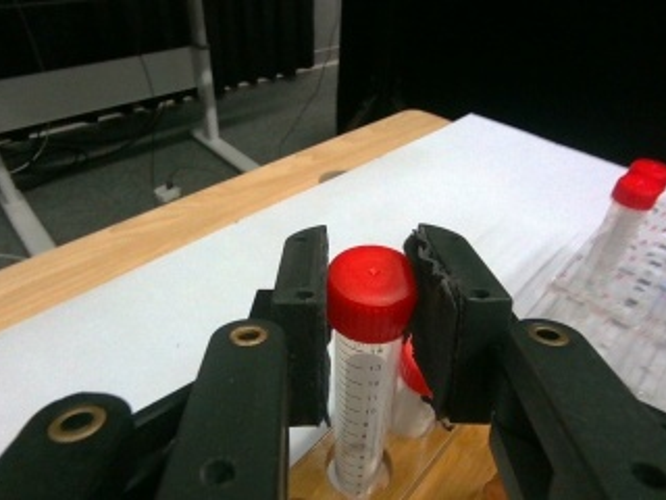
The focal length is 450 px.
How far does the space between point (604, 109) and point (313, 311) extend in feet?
3.432

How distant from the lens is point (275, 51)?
238.9 cm

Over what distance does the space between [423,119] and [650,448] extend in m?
0.656

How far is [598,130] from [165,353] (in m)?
0.973

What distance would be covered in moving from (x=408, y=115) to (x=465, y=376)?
0.644m

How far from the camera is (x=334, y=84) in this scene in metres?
2.507

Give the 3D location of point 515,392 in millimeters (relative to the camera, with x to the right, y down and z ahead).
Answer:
(28, 22, 69)

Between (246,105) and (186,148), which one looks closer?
(186,148)

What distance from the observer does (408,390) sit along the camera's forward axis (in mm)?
144

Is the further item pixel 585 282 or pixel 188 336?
pixel 188 336

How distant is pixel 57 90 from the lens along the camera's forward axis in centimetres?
143.4

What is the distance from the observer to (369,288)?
0.299 ft

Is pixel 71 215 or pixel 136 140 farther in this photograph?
pixel 136 140

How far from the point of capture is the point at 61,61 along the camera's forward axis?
163.4cm

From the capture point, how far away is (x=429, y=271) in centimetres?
8.8

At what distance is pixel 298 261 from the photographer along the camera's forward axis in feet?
0.295

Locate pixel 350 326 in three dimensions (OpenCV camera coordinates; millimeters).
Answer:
(4, 15, 91)
